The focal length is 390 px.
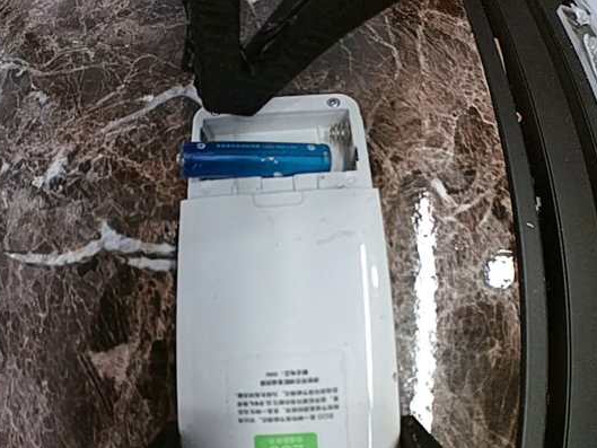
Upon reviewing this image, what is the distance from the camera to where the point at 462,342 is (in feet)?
0.34

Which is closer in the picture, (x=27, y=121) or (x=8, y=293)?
(x=8, y=293)

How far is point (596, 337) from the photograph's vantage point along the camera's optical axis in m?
0.10

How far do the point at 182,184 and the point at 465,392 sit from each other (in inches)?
4.34

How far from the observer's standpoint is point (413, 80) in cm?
13.8

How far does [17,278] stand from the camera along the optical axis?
0.11m

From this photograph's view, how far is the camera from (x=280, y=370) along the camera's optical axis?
0.284ft

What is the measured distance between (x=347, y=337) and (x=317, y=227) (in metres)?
0.03

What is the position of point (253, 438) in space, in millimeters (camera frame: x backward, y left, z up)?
(-81, 10, -50)

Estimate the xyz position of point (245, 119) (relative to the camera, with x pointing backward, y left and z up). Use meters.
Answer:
(-0.116, 0.016, 0.032)

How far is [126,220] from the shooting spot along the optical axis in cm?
12.1

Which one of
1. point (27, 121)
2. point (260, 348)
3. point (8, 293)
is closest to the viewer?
point (260, 348)

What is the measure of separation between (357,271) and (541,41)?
15.3cm

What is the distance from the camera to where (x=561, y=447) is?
0.294 ft

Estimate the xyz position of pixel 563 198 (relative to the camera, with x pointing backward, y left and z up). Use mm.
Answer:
(-119, -97, 10)

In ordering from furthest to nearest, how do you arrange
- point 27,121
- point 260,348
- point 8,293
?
point 27,121, point 8,293, point 260,348

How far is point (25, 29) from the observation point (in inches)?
6.59

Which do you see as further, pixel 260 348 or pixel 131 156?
pixel 131 156

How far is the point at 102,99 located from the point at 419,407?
161 mm

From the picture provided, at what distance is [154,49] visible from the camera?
0.15m

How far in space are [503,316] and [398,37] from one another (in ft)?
0.38

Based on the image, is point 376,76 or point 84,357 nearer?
point 84,357

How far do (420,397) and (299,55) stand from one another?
96 mm
